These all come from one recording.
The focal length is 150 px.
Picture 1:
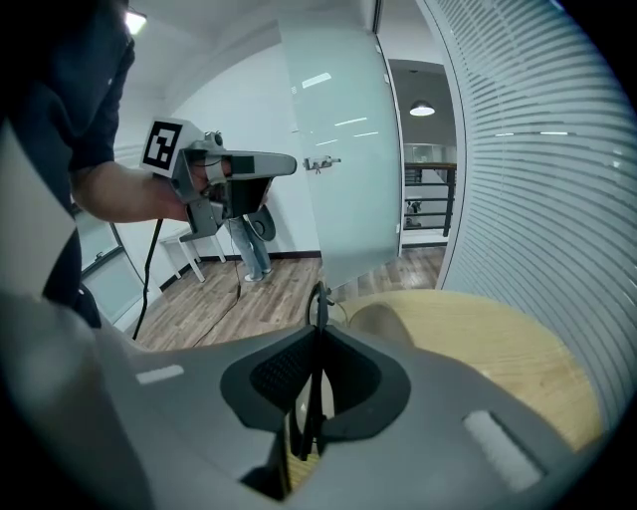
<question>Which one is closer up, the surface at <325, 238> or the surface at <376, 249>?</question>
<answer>surface at <325, 238></answer>
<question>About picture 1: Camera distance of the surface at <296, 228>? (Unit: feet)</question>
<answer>5.8</answer>
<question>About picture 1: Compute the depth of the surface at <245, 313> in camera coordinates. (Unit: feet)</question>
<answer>4.0</answer>
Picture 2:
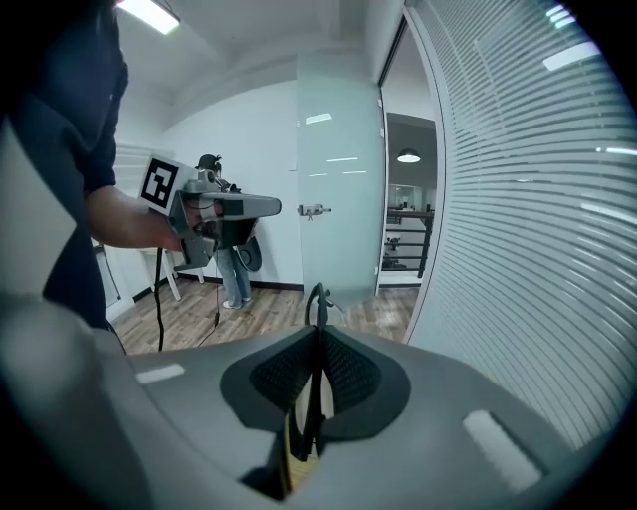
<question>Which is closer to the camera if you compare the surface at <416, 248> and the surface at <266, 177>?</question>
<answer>surface at <266, 177></answer>
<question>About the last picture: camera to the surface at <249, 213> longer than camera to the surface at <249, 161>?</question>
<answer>Nope.</answer>
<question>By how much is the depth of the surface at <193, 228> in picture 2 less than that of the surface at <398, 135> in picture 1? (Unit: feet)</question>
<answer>2.8</answer>
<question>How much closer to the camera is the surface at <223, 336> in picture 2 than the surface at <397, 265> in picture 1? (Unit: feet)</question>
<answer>1.1</answer>
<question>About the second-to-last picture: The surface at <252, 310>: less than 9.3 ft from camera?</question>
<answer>Yep.</answer>
